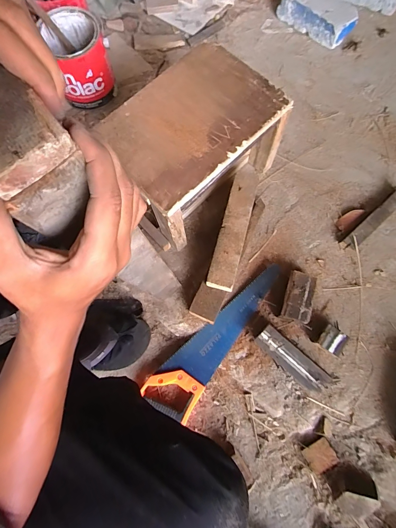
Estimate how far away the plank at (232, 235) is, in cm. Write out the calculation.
Opposite edges: (251, 166), (217, 289)
Actual size ≈ 27.8 cm
Apparent size = √((251 − 217)² + (289 − 166)²) = 128 px
Focal length ≈ 300 px
Depth = focal length × actual size ÷ apparent size = 300 × 27.8 ÷ 128 = 65.2 cm
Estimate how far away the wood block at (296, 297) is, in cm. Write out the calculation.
Opposite edges: (304, 273), (294, 321)
Actual size ≈ 10.8 cm
Apparent size = √((304 − 294)² + (321 − 273)²) = 49 px
Depth = focal length × actual size ÷ apparent size = 300 × 10.8 ÷ 49 = 66.1 cm
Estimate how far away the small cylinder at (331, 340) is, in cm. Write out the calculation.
Opposite edges: (322, 332), (344, 347)
Actual size ≈ 5.7 cm
Apparent size = √((344 − 322)² + (347 − 332)²) = 27 px
Depth = focal length × actual size ÷ apparent size = 300 × 5.7 ÷ 27 = 63.3 cm
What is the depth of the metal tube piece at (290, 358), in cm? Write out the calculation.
Opposite edges: (260, 333), (323, 387)
Actual size ≈ 17.3 cm
Apparent size = √((323 − 260)² + (387 − 333)²) = 83 px
Depth = focal length × actual size ÷ apparent size = 300 × 17.3 ÷ 83 = 62.5 cm
